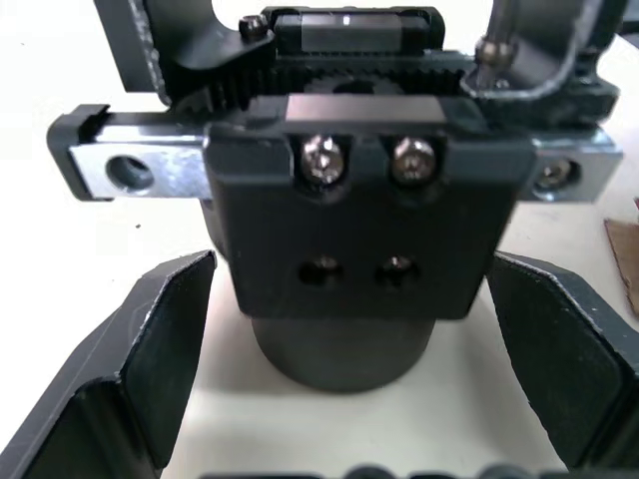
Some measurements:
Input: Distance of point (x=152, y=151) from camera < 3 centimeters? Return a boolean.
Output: False
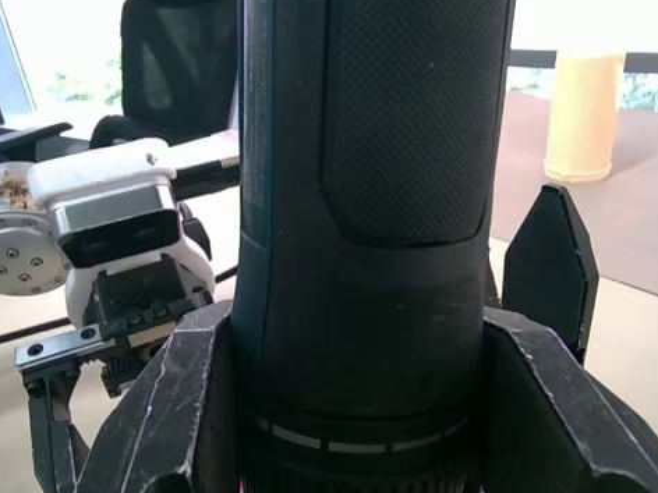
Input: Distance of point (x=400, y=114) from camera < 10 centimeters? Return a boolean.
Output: True
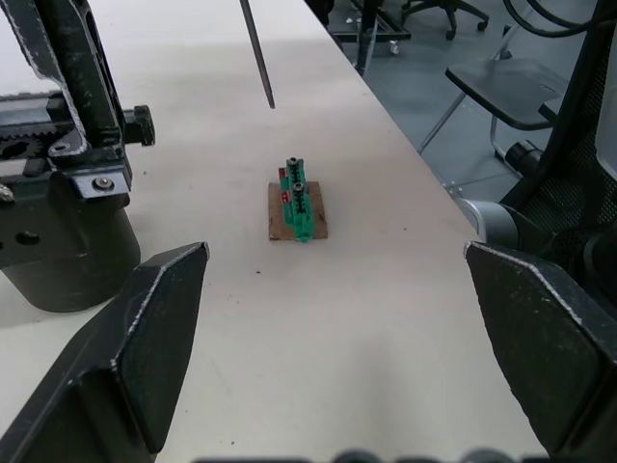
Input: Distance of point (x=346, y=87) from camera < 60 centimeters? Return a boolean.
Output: True
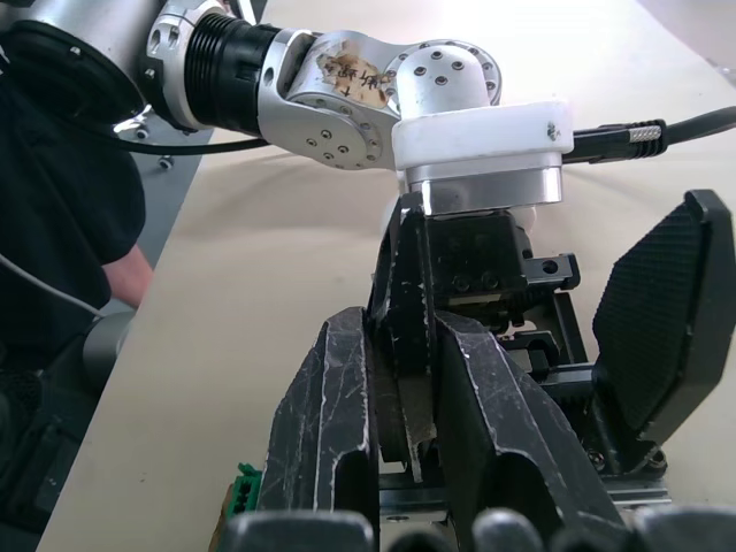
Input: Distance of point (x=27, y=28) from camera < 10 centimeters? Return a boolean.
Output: False
